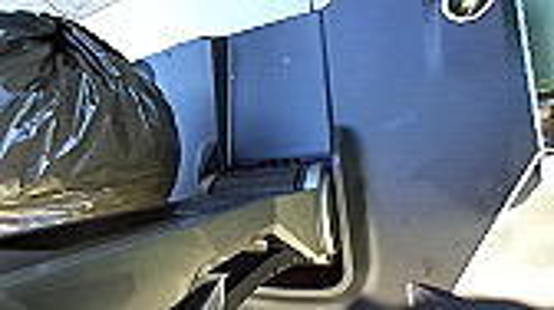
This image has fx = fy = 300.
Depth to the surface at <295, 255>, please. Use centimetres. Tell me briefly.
Measured from the camera, the surface at <295, 255> is 32.9 cm away.
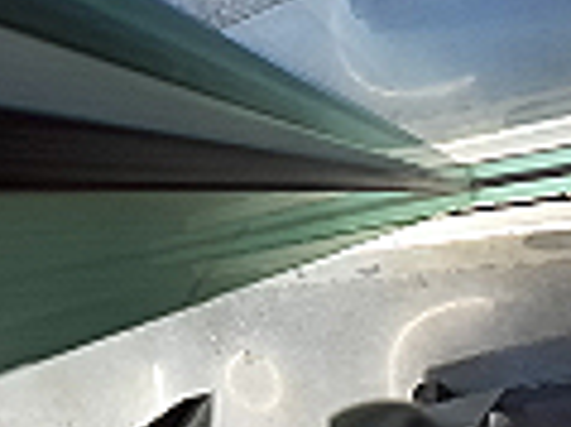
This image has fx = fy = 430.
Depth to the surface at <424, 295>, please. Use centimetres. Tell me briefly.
Measured from the camera, the surface at <424, 295> is 101.4 cm away.
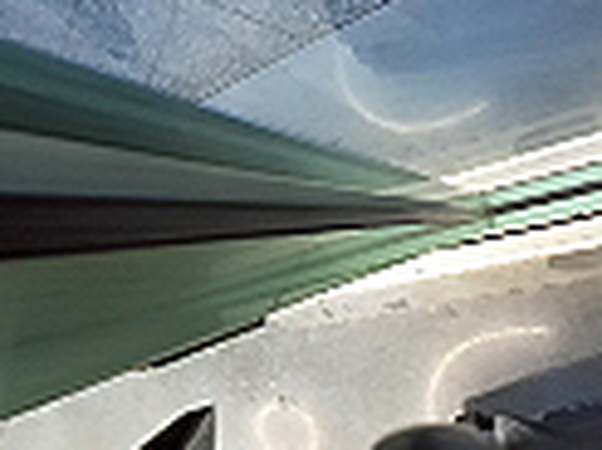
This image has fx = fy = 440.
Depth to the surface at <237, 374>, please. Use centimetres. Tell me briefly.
Measured from the camera, the surface at <237, 374> is 135.4 cm away.
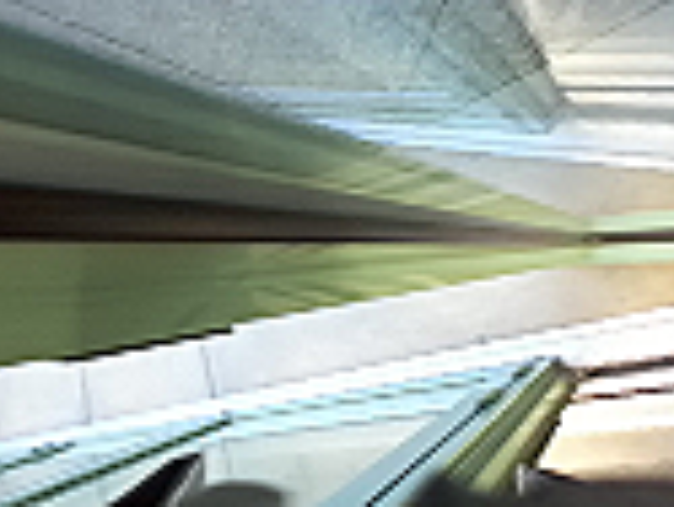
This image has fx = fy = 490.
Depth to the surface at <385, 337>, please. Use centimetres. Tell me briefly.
Measured from the camera, the surface at <385, 337> is 118.0 cm away.
